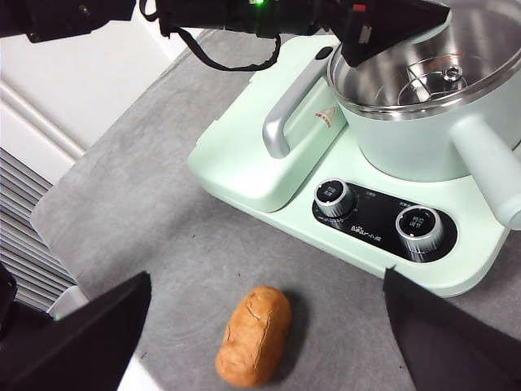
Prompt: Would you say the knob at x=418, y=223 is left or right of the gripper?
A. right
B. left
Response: A

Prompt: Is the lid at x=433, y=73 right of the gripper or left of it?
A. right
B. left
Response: A

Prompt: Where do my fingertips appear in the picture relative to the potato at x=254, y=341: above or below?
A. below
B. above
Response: B

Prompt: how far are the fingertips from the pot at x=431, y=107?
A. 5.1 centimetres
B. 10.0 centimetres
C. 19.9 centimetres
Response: C

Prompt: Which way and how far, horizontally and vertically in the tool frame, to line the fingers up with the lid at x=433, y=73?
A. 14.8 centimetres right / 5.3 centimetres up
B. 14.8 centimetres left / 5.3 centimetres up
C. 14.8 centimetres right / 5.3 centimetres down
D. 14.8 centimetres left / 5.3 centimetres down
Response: A

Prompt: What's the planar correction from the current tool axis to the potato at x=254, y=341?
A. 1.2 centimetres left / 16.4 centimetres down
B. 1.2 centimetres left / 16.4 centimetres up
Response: A

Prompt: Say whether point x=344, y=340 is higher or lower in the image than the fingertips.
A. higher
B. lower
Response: B

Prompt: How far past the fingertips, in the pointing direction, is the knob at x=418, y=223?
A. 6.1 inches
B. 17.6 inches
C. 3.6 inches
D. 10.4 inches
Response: A

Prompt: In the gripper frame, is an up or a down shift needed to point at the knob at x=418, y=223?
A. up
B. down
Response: B

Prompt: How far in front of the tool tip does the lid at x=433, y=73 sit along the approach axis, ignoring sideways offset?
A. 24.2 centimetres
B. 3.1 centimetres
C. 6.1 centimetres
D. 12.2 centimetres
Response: A

